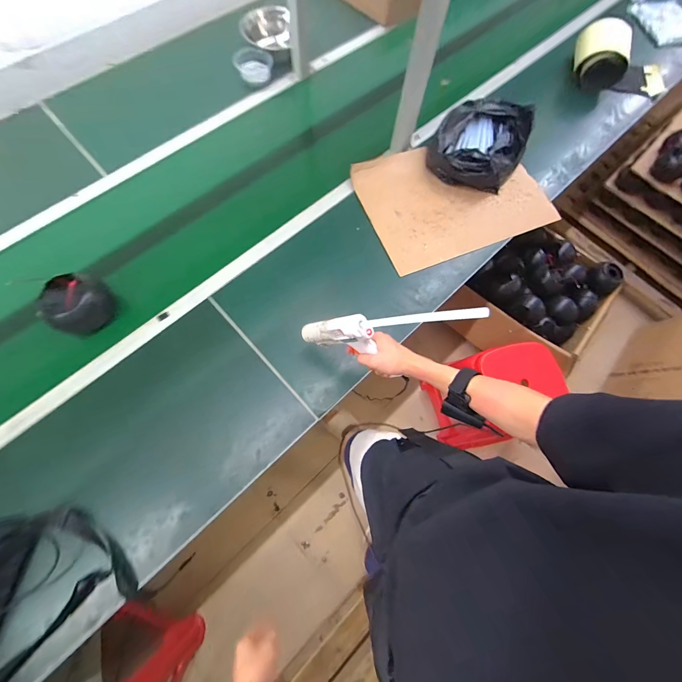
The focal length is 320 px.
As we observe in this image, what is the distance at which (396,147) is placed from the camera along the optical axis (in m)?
0.890

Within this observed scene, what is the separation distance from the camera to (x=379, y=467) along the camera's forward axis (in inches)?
21.40

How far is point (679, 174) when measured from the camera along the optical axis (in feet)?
4.205

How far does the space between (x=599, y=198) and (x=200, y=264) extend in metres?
1.882

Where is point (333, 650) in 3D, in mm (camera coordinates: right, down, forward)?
(-23, 989, 1013)

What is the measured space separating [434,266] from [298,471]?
98.3 cm

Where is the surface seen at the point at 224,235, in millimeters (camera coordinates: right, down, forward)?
(-416, -377, 1134)

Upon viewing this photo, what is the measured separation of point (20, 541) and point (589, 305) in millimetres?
1808

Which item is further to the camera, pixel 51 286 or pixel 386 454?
pixel 51 286

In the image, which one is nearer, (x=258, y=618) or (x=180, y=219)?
(x=180, y=219)

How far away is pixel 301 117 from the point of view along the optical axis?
3.715ft

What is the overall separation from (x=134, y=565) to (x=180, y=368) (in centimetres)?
39.0

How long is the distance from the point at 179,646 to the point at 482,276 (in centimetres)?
170.4

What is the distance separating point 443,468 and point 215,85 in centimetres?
131.8

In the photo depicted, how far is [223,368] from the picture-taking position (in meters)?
0.748

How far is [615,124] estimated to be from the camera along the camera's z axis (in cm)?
101.8

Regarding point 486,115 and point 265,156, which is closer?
point 486,115

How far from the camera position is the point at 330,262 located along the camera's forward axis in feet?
2.789

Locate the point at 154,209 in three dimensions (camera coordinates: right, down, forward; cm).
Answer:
(-63.4, -44.8, 107.8)

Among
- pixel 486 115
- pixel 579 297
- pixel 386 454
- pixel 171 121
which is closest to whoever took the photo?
pixel 386 454

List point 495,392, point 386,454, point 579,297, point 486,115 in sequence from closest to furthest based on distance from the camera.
point 495,392 → point 386,454 → point 486,115 → point 579,297

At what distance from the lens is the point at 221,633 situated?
1.117m

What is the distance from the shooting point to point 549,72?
44.16 inches
